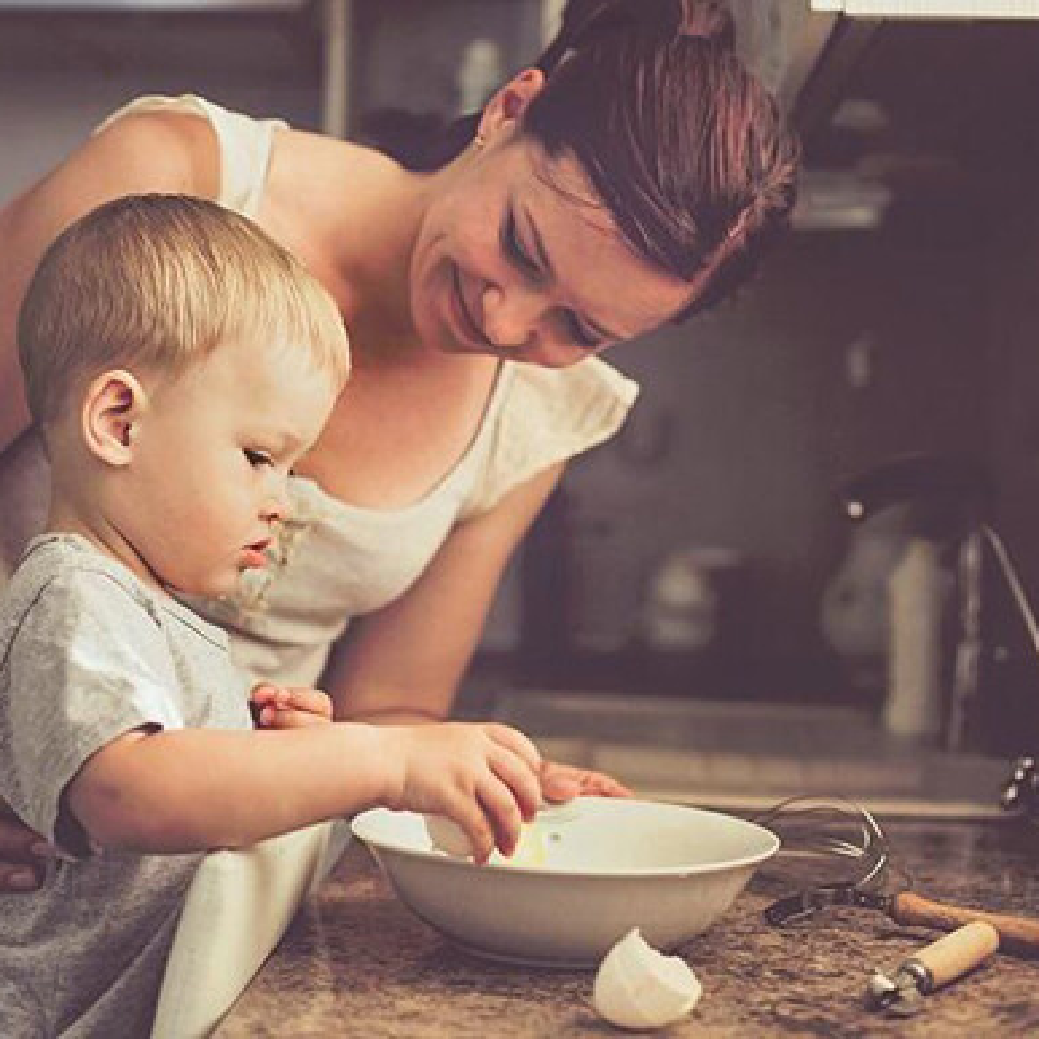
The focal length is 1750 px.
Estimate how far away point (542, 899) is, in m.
0.737
